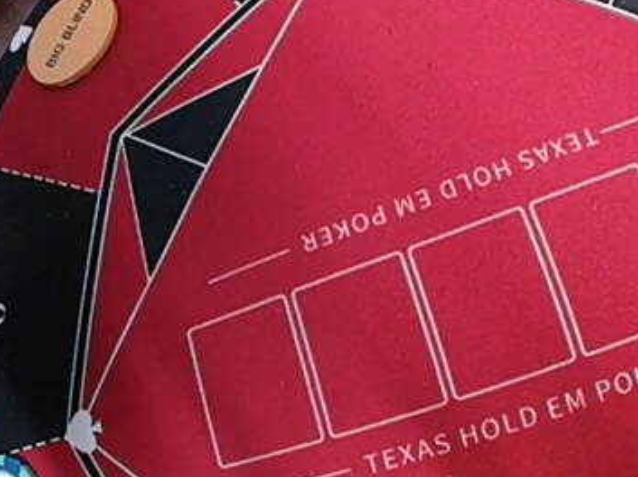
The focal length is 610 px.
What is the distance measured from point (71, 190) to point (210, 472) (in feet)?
0.394

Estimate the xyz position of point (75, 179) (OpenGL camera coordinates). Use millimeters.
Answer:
(-94, 24, -224)

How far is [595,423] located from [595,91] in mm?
95

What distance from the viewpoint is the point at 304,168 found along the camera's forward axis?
0.634 ft

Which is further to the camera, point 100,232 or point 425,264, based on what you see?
point 100,232

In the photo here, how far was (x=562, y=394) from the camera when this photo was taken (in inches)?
5.98

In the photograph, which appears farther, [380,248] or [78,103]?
[78,103]

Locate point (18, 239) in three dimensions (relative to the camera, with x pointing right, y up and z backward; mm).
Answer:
(-121, 2, -228)

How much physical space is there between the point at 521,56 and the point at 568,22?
0.067 feet

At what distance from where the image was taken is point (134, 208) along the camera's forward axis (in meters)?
0.211

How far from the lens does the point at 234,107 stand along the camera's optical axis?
0.208 m

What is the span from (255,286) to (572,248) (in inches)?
3.73

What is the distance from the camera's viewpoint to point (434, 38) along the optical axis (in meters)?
0.190

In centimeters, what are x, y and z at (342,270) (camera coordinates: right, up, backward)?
(0.7, -0.9, -18.1)

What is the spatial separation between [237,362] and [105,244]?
0.226 feet

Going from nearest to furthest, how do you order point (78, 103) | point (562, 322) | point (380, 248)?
point (562, 322) → point (380, 248) → point (78, 103)

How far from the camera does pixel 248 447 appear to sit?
17.6 cm

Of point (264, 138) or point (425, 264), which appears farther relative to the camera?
point (264, 138)

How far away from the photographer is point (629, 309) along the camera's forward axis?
0.152 meters

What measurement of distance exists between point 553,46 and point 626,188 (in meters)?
0.050

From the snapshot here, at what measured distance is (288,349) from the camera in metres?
0.180

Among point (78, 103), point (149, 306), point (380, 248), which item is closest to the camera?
point (380, 248)

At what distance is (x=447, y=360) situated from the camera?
164 millimetres
